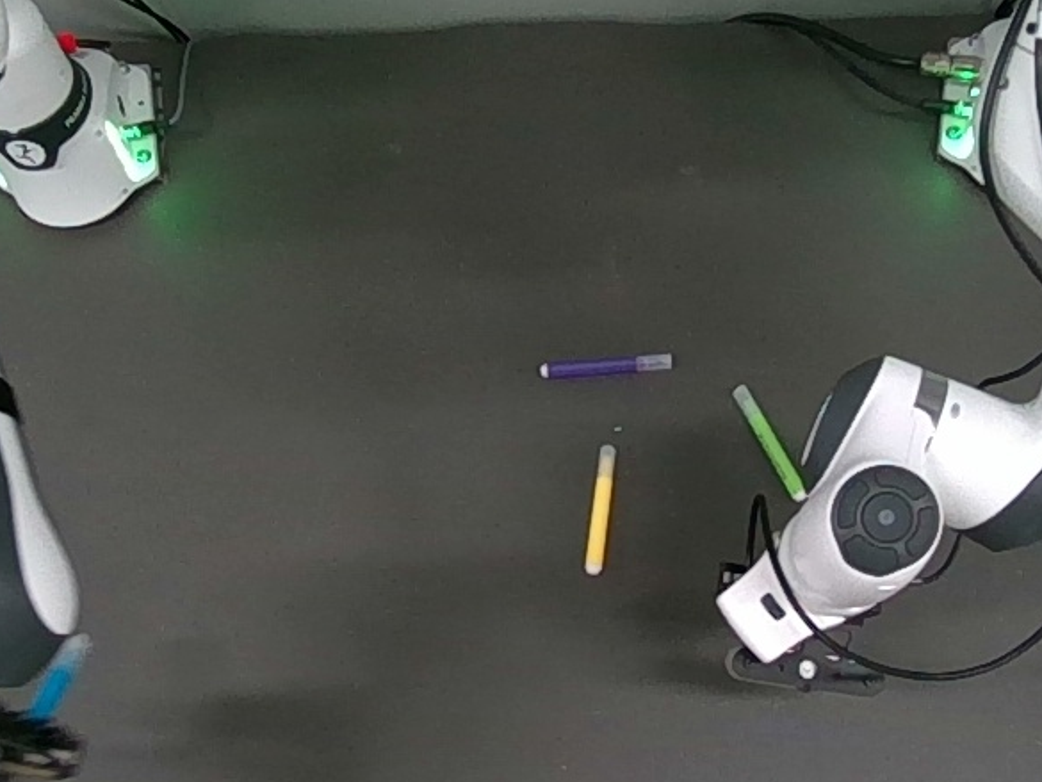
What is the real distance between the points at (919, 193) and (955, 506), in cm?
58.8
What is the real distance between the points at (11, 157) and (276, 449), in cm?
39.9
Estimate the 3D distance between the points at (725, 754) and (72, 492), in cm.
68.5
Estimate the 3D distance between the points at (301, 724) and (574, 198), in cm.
62.0
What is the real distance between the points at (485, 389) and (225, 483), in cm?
27.6
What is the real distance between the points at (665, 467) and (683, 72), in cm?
48.0
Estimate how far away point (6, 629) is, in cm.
58.9
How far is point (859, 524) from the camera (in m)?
0.730
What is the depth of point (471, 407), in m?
1.172
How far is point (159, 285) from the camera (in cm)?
123.7
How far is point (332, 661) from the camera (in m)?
1.088
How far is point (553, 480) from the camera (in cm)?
114.1
